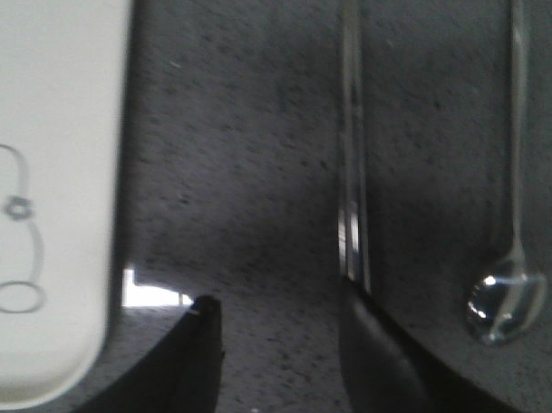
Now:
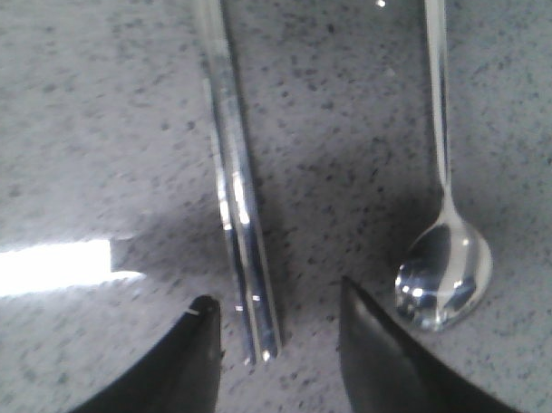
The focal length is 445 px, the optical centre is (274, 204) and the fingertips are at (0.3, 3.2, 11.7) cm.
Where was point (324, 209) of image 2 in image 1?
[417, 238]
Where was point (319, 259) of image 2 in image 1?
[408, 277]
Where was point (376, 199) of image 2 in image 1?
[458, 235]
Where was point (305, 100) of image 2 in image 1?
[412, 155]
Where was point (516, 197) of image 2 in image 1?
out of view
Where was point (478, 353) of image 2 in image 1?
[527, 367]
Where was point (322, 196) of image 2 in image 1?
[416, 228]
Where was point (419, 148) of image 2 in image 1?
[495, 199]
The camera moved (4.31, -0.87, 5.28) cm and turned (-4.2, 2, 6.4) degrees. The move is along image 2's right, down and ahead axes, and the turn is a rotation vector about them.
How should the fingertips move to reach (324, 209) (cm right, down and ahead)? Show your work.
Match in image 1: (417, 238)
Lens distortion: small
Corrected for the turn = (417, 238) rotated by (4.2, -2, -6.4) degrees = (401, 190)
Shift in x = 401 - 324 = 77 px
Pixels from centre = 401 - 274 = 127 px
Depth = (focal length * move right - pixels from centre * move ahead) / shift = (445 * 4.31 - 127 * 5.28) / 77 = (1917.95 - 670.56) / 77 = 1247.39 / 77 = 16.2 cm
Right of the camera = (x - centre x) * depth / focal length = (324 - 274) * 16.2 / 445 = 1.8 cm
Down from the camera = (y - centre y) * depth / focal length = (209 - 204) * 16.2 / 445 = 0.2 cm
From the fingertips = (right, down, depth) - fingertips = (1.8, 0.2, 16.2) - (0.3, 3.2, 11.7) = (1.5, -3.0, 4.5) cm
Would the fingertips close on that exact spot? no
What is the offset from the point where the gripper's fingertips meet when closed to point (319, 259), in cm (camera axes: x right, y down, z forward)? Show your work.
Match in image 1: (408, 277)
Lens distortion: small
Corrected for the turn = (408, 277) rotated by (4.2, -2, -6.4) degrees = (396, 229)
Shift in x = 396 - 319 = 77 px
Pixels from centre = 396 - 274 = 122 px
Depth = (focal length * move right - pixels from centre * move ahead) / shift = (445 * 4.31 - 122 * 5.28) / 77 = (1917.95 - 644.16) / 77 = 1273.79 / 77 = 16.5 cm
Right of the camera = (x - centre x) * depth / focal length = (319 - 274) * 16.5 / 445 = 1.7 cm
Down from the camera = (y - centre y) * depth / focal length = (259 - 204) * 16.5 / 445 = 2.0 cm
From the fingertips = (right, down, depth) - fingertips = (1.7, 2.0, 16.5) - (0.3, 3.2, 11.7) = (1.4, -1.2, 4.8) cm
Would the fingertips close on that exact spot? no
